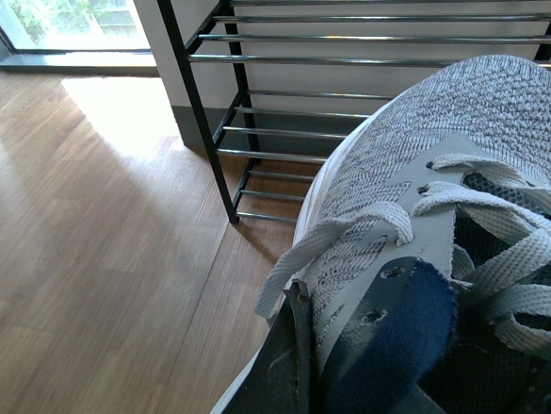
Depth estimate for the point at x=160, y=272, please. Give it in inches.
about 28.6 inches
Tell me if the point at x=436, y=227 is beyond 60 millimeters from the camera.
yes
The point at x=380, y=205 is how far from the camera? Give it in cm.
about 9.7 centimeters
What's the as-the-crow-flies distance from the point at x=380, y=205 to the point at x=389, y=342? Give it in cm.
about 4.4 centimeters
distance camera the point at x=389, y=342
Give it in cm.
about 6.0 centimeters
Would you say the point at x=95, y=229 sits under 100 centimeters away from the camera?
yes
